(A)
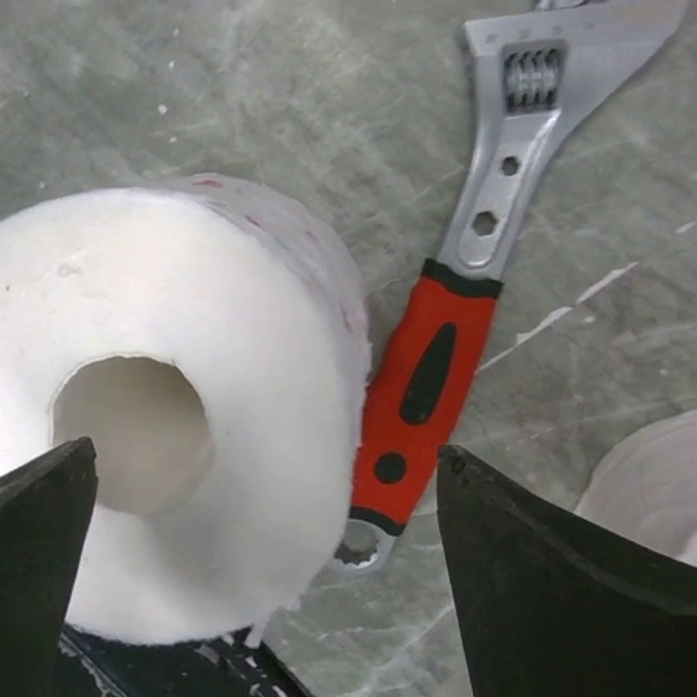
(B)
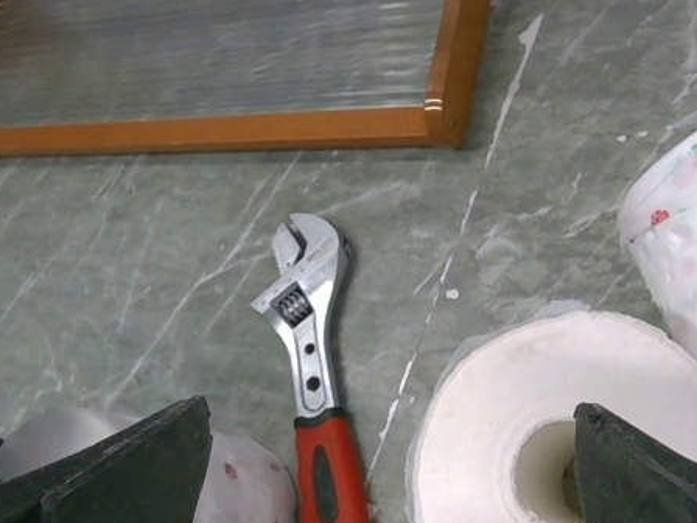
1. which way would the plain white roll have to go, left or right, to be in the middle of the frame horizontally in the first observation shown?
right
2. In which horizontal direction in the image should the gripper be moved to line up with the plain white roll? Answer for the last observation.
right
